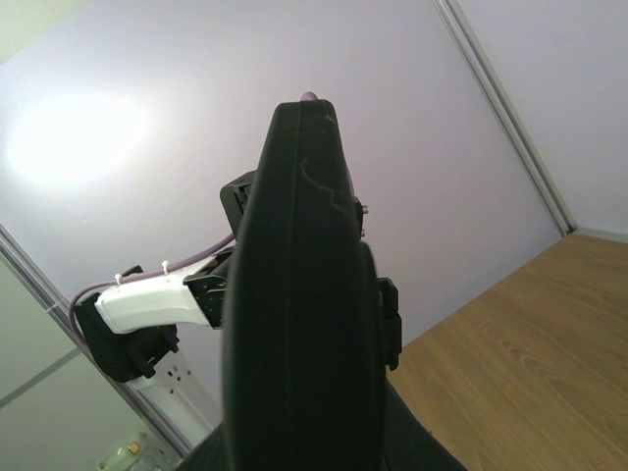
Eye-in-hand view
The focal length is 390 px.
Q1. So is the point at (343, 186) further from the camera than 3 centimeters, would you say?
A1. Yes.

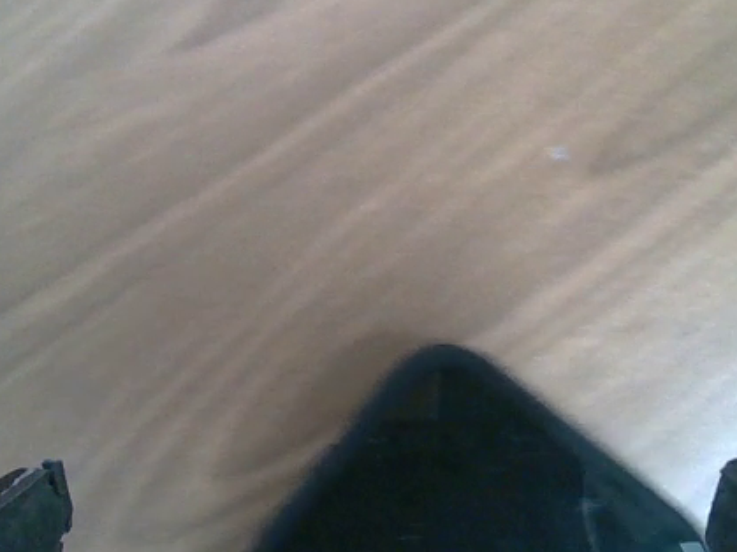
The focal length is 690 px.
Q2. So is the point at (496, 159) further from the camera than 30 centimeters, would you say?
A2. No.

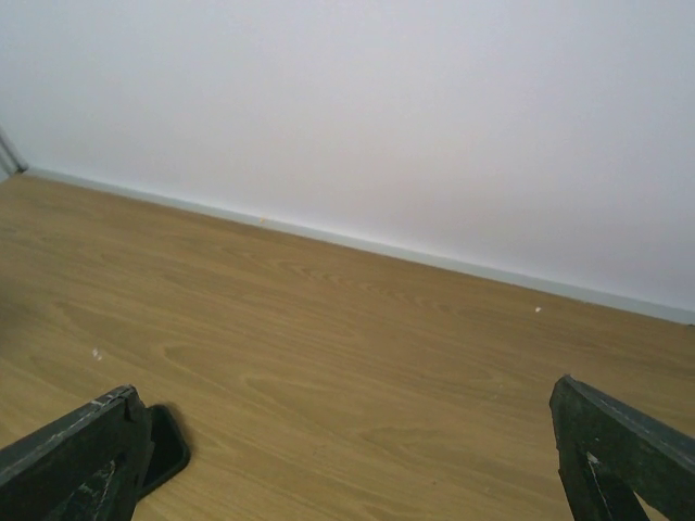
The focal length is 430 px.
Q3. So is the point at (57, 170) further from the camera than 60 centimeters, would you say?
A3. Yes.

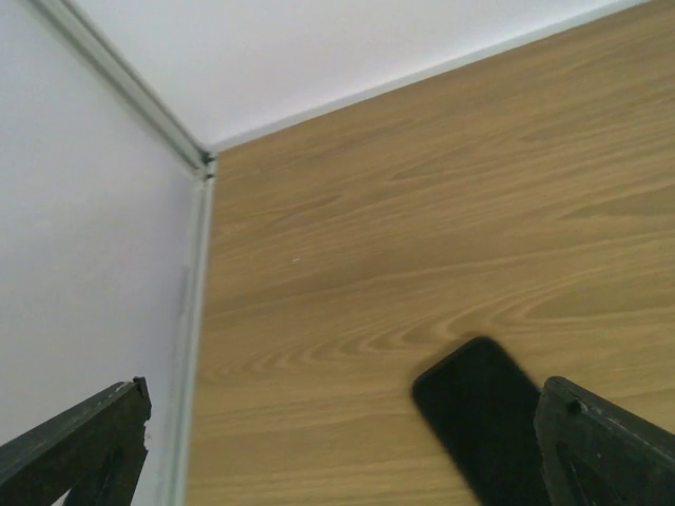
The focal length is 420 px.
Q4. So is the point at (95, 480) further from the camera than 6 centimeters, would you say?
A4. Yes.

